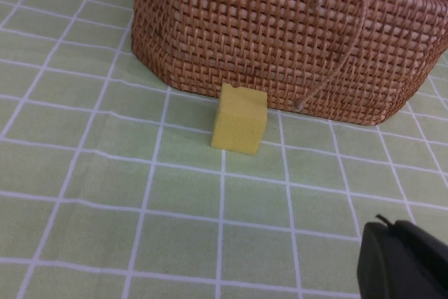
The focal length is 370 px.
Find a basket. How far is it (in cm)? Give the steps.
Position in the image: (340, 56)
Opposite edges: (142, 62), (436, 62)
Apparent size = 436 - 142 = 294 px
Actual size ≈ 24.4 cm
Distance from the camera = focal length × actual size / apparent size = 370 × 24.4 / 294 = 30.7 cm
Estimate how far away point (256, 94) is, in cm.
27.2
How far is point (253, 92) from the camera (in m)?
0.273
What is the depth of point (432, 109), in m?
0.411
